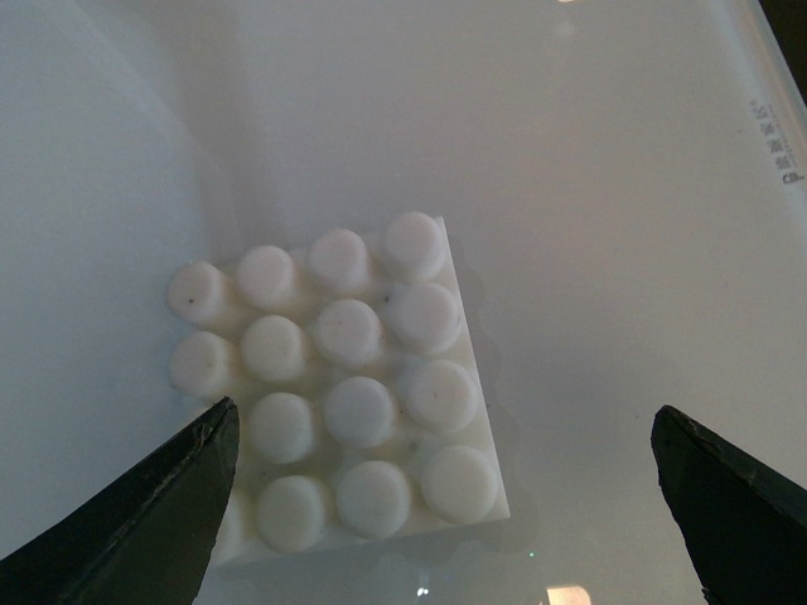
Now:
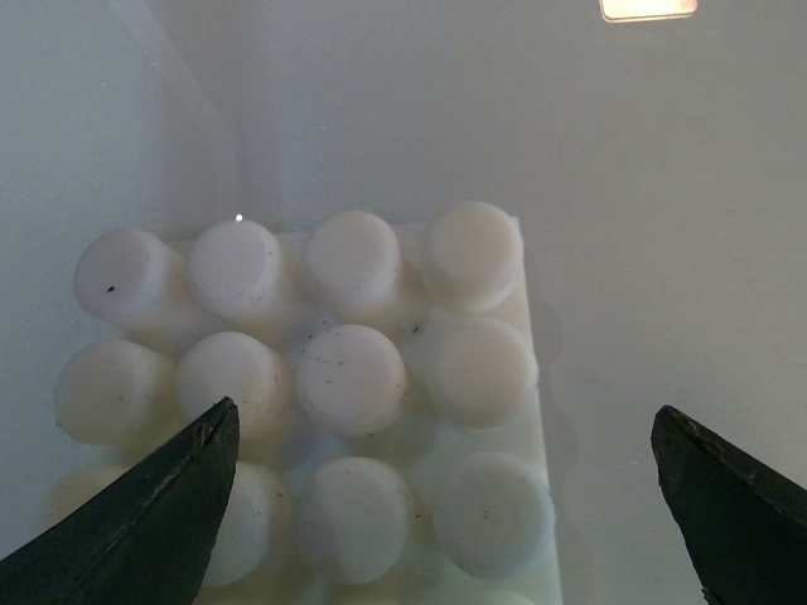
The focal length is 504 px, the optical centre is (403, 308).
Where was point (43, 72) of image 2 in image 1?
[105, 164]
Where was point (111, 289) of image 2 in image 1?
[191, 301]
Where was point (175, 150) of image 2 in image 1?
[208, 205]
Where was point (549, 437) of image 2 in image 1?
[482, 355]
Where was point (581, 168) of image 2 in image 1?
[486, 175]
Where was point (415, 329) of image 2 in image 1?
[386, 299]
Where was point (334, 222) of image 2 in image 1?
[324, 238]
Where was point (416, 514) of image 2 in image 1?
[399, 406]
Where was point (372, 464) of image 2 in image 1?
[367, 378]
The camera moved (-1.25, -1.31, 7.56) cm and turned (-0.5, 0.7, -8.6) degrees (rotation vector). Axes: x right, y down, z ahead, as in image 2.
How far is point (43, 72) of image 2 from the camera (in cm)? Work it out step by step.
Same point in image 1: (105, 164)
Lens distortion: small
Without the rotation = (105, 164) rotated by (0.5, -0.7, 8.6) degrees = (121, 114)
Disparity in x = 121 - 43 = 78 px
Pixels from centre = 121 - 403 = -282 px
Depth = (focal length * move right - pixels from centre * move ahead) / disparity = (504 * (-1.25) - (-282) * 7.56) / 78 = (-630 - (-2131.92)) / 78 = 1501.92 / 78 = 19.3 cm
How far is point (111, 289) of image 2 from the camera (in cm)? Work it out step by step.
Same point in image 1: (191, 301)
Lens distortion: small
Without the rotation = (191, 301) rotated by (0.5, -0.7, 8.6) degrees = (187, 264)
Disparity in x = 187 - 111 = 76 px
Pixels from centre = 187 - 403 = -216 px
Depth = (focal length * move right - pixels from centre * move ahead) / disparity = (504 * (-1.25) - (-216) * 7.56) / 76 = (-630 - (-1632.96)) / 76 = 1002.96 / 76 = 13.2 cm
